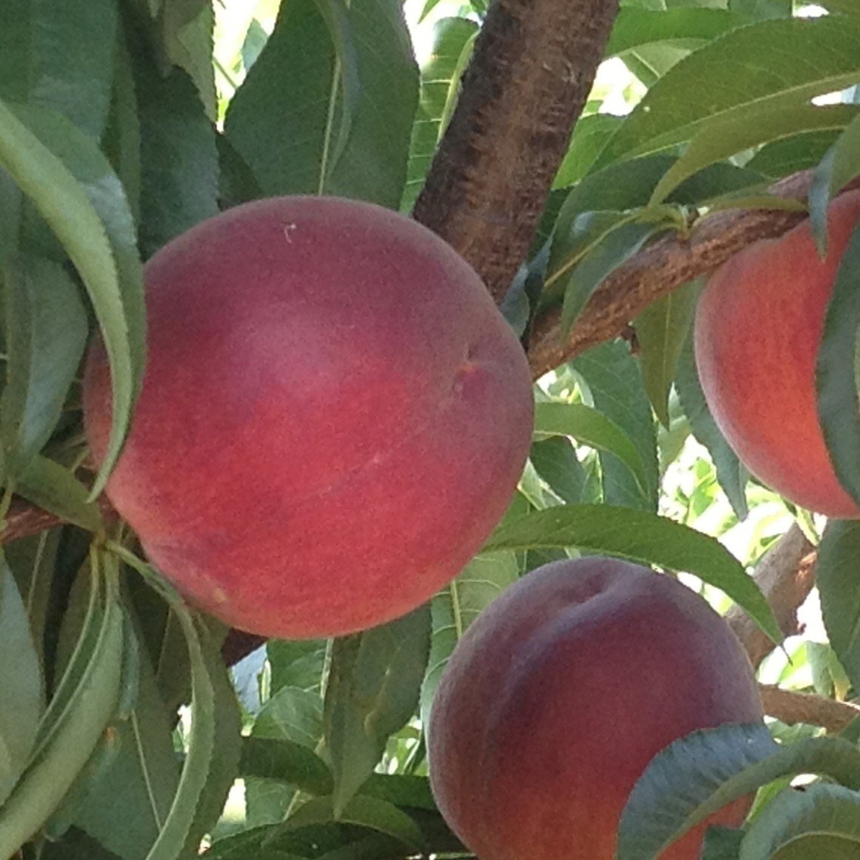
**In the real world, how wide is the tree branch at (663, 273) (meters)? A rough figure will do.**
0.01 m

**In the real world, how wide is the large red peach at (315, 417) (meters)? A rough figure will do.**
0.08 m

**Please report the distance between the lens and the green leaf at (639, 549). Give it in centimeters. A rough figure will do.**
49 cm

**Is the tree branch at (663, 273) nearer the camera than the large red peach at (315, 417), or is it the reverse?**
the large red peach

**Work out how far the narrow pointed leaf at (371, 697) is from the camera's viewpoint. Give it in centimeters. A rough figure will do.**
45 cm

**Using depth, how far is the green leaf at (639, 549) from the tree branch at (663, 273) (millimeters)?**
73 mm

